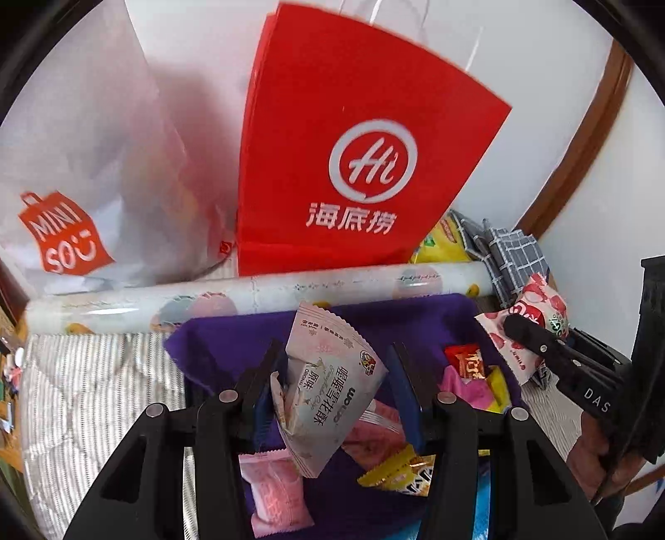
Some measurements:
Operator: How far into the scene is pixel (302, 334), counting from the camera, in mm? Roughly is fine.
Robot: 105 mm.
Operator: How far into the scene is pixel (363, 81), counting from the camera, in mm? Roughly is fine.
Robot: 145 mm.
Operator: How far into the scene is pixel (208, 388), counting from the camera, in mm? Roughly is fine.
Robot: 163 mm.
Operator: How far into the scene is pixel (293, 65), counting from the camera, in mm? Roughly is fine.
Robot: 124 mm.
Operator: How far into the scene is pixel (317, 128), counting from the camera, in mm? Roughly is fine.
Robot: 171 mm.
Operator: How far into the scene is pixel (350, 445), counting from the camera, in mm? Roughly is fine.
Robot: 161 mm.
